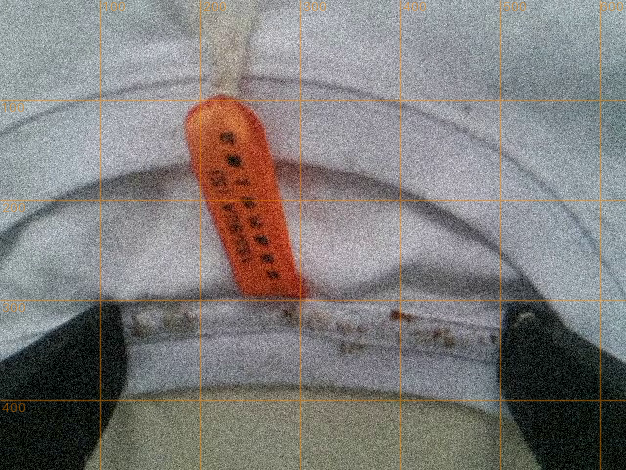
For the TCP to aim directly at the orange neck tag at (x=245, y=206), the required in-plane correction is 1.4 cm to the left and 4.1 cm up.
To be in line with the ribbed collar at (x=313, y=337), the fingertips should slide 0.1 cm to the left.
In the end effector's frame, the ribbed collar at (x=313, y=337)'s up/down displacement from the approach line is 0.3 cm up.
